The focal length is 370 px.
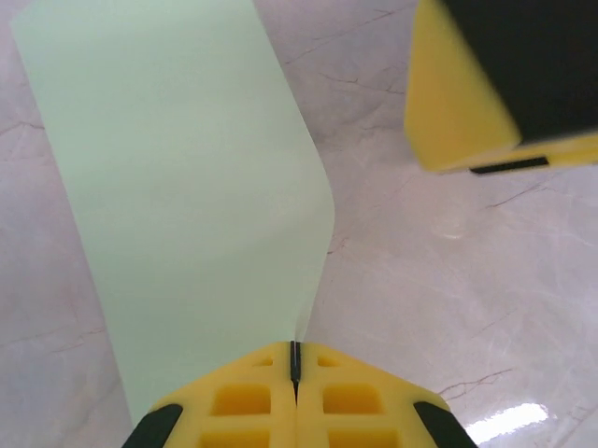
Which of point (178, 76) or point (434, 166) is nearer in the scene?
point (434, 166)

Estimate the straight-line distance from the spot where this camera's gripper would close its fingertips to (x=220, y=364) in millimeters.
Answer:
52

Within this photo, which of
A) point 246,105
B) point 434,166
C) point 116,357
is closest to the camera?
point 434,166

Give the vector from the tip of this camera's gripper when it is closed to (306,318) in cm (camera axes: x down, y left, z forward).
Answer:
(0.0, -0.4, 4.7)

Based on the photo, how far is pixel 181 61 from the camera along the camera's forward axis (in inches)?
6.16

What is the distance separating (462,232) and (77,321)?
0.503ft

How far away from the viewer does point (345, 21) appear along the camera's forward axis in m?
0.166

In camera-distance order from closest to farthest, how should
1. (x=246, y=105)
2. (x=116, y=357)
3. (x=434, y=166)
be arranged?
1. (x=434, y=166)
2. (x=116, y=357)
3. (x=246, y=105)

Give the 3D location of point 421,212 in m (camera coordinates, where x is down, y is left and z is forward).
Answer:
(-0.005, -0.052, 0.149)

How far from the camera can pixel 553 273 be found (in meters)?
0.147

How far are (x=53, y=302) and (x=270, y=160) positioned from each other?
0.325ft

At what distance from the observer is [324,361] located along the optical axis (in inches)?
3.14

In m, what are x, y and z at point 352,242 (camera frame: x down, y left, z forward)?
(0.007, -0.023, 0.146)

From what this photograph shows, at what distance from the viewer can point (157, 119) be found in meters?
0.151

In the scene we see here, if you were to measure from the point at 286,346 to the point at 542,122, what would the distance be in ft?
0.220

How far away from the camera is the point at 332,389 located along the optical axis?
70 millimetres

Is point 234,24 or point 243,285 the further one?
point 234,24

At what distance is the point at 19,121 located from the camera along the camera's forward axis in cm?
15.0

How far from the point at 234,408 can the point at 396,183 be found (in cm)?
11.0

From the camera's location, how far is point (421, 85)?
0.081 meters

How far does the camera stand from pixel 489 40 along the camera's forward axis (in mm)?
62

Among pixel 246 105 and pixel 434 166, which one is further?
pixel 246 105

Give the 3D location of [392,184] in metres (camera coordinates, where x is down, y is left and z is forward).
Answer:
(-0.017, -0.041, 0.151)

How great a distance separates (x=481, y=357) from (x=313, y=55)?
0.143m

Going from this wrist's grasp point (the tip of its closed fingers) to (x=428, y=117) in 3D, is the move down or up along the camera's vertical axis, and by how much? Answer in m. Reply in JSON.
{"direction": "up", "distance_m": 0.060}

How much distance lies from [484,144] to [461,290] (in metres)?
0.093

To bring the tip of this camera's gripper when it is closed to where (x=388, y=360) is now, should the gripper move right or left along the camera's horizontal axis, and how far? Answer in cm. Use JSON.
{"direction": "right", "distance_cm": 3.5}
